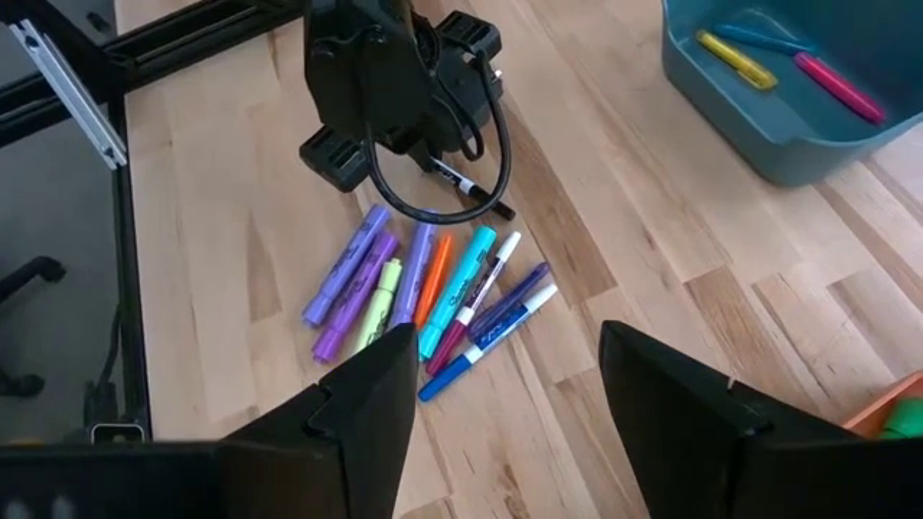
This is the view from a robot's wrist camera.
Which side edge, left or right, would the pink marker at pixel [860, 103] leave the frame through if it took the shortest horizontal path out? right
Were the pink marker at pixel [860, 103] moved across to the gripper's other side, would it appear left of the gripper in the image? yes
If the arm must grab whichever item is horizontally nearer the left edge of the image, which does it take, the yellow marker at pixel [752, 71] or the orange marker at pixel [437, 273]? the orange marker
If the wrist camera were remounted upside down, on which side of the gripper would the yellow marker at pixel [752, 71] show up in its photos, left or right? left
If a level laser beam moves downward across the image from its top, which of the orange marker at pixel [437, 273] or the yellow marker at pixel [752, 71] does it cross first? the yellow marker
